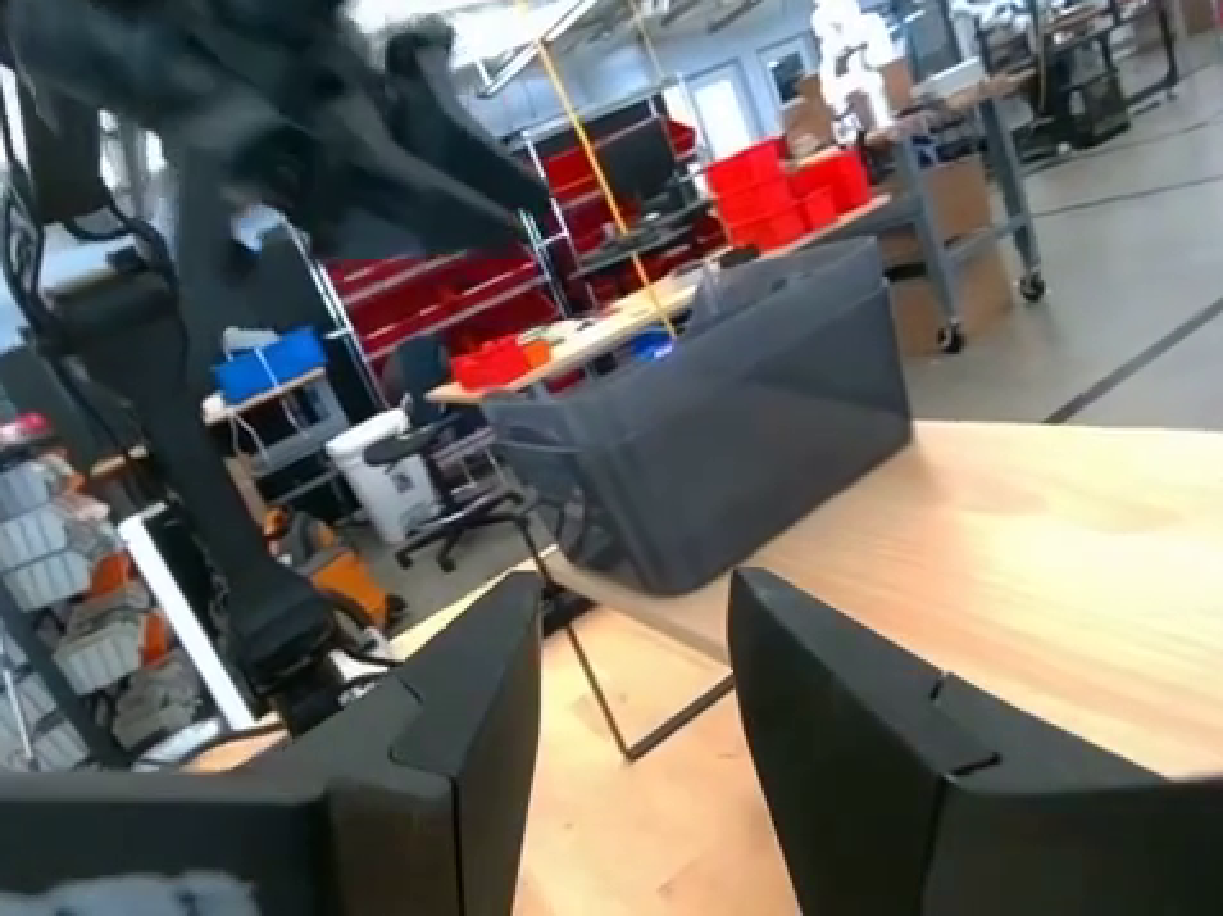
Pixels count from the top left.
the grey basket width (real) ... 106 millimeters
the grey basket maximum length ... 199 millimeters
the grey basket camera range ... 371 millimeters
